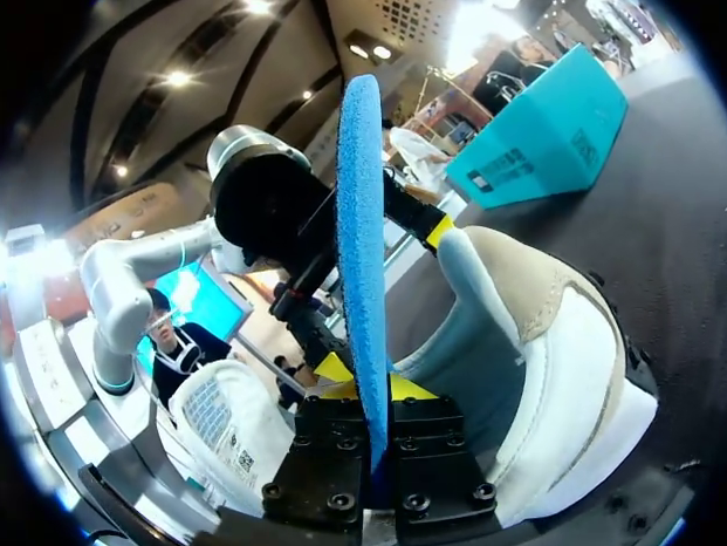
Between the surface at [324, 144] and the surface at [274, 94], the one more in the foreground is the surface at [274, 94].
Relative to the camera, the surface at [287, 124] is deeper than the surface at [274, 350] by 2.12 metres.
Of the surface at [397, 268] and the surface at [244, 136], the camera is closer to the surface at [244, 136].
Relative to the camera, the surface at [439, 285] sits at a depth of 0.44 metres.
